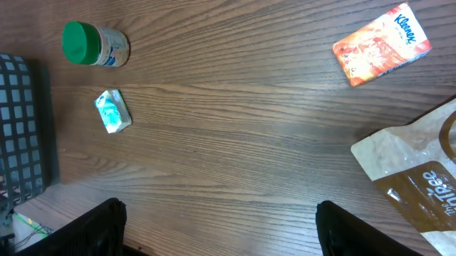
Would the gripper be moving toward the small orange Kleenex carton at (x=390, y=43) if it shifted to the right? True or false? -> true
When the small orange Kleenex carton at (x=390, y=43) is moved to the brown pouch, is the motion up or down in the image? -> down
State whether the gripper appears to the left or right of the brown pouch in the photo. -> left
